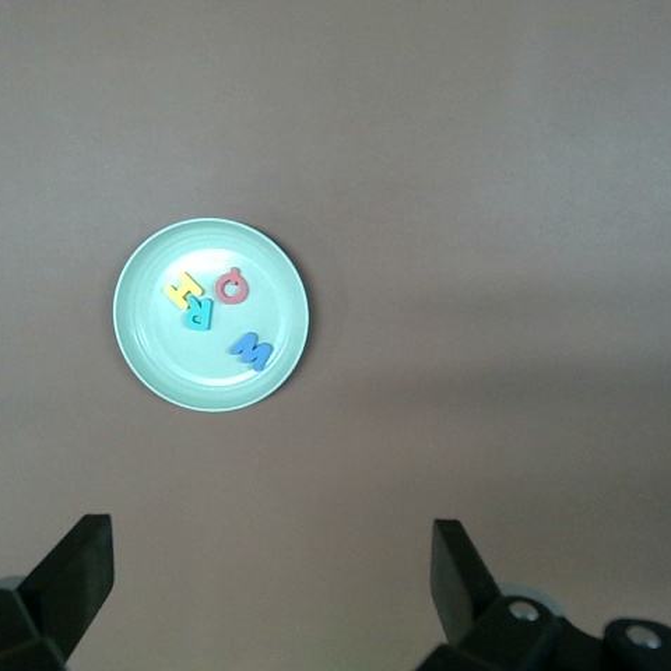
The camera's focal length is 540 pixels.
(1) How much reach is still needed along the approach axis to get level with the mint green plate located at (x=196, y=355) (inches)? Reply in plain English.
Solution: For the fingertips to be even with the mint green plate located at (x=196, y=355), the arm must advance 16.5 inches.
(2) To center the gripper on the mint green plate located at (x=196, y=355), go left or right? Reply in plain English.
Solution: To center on the mint green plate located at (x=196, y=355), the arm must translate left.
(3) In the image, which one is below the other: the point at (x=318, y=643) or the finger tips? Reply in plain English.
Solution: The point at (x=318, y=643) appears below the finger tips in the image.
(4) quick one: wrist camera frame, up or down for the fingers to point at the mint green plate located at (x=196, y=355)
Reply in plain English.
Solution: In this camera frame, the fingers aim at the mint green plate located at (x=196, y=355) once they move up.
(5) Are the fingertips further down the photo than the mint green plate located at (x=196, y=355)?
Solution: Yes.
